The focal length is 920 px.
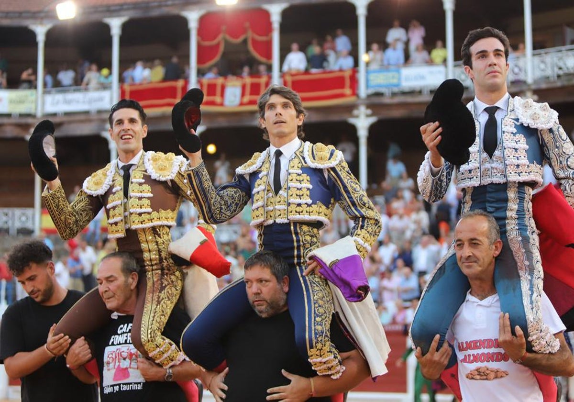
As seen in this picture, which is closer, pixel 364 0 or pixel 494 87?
pixel 494 87

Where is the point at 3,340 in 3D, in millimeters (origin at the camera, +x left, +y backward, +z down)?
(1789, -5793, 879)

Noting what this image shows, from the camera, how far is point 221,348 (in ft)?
15.5

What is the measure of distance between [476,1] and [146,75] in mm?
7988

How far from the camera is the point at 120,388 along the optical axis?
17.3 feet

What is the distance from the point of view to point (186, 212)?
763 inches

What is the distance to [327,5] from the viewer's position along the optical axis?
21.8 m

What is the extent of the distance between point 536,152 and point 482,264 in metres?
0.66

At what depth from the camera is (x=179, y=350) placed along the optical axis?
5117 millimetres

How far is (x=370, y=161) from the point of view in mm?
22812

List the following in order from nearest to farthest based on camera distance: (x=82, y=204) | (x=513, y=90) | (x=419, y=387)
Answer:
(x=82, y=204) → (x=419, y=387) → (x=513, y=90)

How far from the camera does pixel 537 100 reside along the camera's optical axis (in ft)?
64.8

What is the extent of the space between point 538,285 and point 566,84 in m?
16.0

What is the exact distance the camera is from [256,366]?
464 centimetres

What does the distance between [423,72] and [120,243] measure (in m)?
15.2

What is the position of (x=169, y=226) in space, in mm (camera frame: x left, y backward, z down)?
(686, -5371, 147)

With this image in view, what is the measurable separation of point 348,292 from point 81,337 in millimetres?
1803

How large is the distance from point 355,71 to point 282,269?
16452 mm

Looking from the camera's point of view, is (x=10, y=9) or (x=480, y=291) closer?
(x=480, y=291)

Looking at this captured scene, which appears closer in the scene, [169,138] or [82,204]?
[82,204]

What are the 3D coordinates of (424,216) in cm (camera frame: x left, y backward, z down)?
(-222, -1481, 25)

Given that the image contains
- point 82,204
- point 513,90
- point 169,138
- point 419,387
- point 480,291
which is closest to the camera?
point 480,291

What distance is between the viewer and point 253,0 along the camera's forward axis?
21781 millimetres
